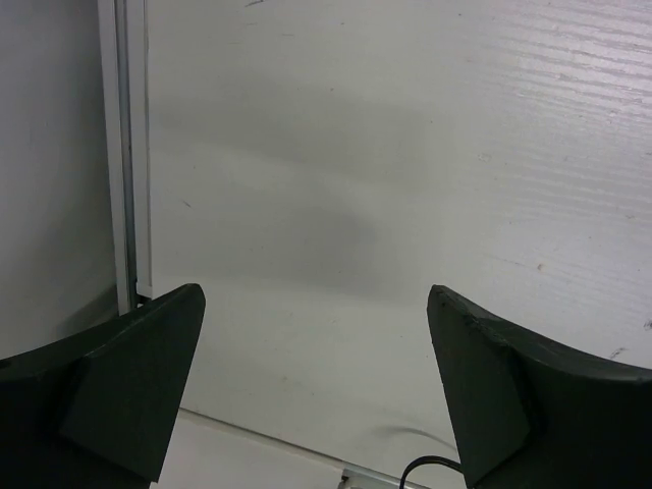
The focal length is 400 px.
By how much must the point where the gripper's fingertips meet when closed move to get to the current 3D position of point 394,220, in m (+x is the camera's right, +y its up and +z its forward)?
(0.038, 0.031, 0.046)

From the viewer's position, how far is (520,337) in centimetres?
8.9

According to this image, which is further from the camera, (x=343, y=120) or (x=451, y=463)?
(x=451, y=463)

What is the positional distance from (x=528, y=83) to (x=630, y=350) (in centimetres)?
14.2

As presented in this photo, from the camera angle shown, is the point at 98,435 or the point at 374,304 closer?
the point at 98,435

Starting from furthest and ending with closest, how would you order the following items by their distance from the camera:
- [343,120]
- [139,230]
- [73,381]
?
[139,230] → [343,120] → [73,381]

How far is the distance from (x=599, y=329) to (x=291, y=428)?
0.202 m

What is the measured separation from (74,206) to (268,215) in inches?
7.17

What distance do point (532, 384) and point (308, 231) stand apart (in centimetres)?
14.9

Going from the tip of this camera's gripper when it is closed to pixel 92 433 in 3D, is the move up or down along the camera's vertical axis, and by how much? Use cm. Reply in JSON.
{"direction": "down", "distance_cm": 2.1}

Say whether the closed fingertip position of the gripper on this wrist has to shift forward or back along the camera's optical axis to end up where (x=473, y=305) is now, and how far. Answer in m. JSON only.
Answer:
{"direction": "back", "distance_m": 0.035}

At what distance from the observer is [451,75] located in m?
0.162

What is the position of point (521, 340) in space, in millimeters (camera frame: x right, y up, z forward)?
(42, -20, 87)

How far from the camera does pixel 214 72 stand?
18.4 centimetres

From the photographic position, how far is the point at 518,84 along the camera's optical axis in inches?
6.20

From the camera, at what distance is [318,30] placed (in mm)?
166

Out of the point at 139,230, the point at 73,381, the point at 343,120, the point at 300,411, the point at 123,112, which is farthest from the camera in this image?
the point at 300,411

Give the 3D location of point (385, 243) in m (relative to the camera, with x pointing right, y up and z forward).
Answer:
(0.029, 0.003, 0.202)

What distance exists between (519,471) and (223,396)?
0.798 feet

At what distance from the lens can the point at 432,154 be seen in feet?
0.582

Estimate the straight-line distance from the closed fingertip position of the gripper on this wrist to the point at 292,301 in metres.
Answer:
0.084

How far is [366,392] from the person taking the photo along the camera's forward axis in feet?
0.819

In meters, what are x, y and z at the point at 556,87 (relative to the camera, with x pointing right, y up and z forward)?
(0.090, 0.064, 0.155)

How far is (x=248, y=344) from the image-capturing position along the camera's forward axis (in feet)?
0.840

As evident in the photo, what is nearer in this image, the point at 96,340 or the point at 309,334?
the point at 96,340

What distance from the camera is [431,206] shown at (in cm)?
18.8

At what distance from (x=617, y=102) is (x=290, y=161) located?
138 millimetres
